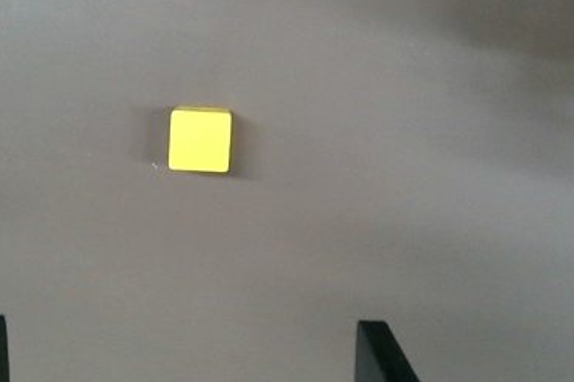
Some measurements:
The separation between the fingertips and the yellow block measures 33.1 cm.
